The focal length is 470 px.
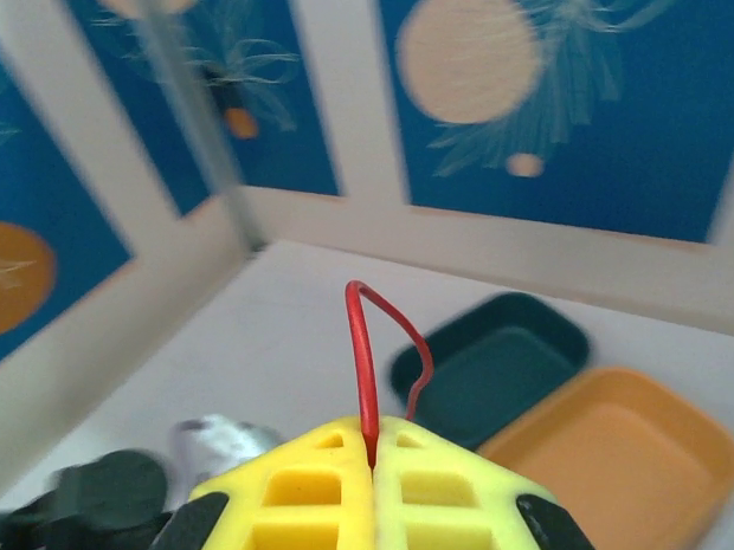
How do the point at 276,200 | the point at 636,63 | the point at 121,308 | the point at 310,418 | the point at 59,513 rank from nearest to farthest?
the point at 59,513, the point at 636,63, the point at 310,418, the point at 121,308, the point at 276,200

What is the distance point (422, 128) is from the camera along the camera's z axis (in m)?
0.661

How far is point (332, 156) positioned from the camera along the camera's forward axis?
78.0 cm

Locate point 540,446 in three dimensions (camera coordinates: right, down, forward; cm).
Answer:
(20.1, 19.9, 53.5)

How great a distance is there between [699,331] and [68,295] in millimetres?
922

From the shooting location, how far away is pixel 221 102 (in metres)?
0.826

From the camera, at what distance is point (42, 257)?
0.679 metres

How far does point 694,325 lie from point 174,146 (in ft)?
2.891

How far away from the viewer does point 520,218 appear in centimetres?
67.6

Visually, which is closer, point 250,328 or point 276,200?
point 250,328

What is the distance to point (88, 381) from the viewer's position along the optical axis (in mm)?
776

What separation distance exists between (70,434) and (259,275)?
1.331 ft

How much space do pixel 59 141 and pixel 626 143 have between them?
2.507 feet

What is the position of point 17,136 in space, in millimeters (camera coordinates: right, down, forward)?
(-477, -189, 627)

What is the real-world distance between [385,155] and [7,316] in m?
0.597

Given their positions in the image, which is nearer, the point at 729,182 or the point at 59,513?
the point at 59,513

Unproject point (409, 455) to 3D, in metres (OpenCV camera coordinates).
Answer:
(0.007, 0.029, 0.074)

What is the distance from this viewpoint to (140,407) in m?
0.714

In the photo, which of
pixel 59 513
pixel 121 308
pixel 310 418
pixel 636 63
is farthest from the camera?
pixel 121 308

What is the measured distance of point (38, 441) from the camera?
2.372 ft

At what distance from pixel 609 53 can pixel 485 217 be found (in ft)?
0.889

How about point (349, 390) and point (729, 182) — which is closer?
point (729, 182)

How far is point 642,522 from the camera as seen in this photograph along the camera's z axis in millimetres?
462
